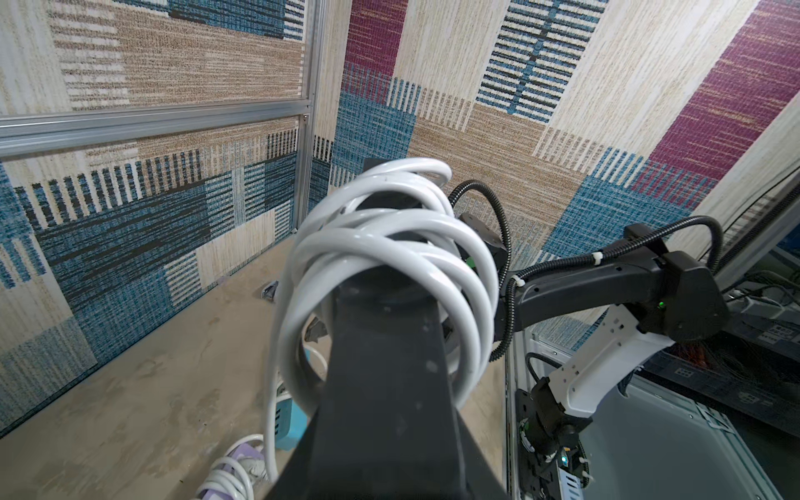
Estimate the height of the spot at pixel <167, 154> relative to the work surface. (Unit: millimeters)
It's 298 mm up.
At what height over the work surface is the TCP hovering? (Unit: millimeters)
The drop is 438 mm.
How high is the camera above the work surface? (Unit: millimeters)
The camera is at 529 mm.
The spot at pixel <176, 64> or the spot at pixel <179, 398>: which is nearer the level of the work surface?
The spot at pixel <179, 398> is lower.
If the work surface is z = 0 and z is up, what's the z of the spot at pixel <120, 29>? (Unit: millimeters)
It's 463 mm up.
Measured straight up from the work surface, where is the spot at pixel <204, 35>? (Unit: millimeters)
It's 470 mm up.
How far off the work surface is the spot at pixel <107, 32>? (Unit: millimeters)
It's 458 mm up.
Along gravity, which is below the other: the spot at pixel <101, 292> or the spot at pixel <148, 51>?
The spot at pixel <101, 292> is lower.
